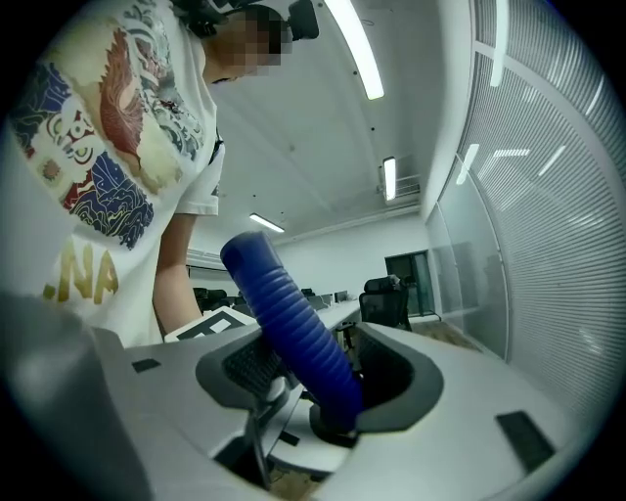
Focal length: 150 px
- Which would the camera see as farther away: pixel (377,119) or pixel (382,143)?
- Pixel (382,143).
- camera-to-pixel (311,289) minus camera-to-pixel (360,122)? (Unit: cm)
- 258 centimetres.
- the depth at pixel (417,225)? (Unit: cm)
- 360 centimetres.
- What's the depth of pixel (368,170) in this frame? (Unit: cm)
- 308 centimetres.
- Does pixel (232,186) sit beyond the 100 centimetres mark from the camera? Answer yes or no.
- Yes.
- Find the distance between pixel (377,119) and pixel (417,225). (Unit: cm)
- 284 centimetres.
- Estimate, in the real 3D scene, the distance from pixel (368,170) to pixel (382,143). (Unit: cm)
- 71 centimetres.
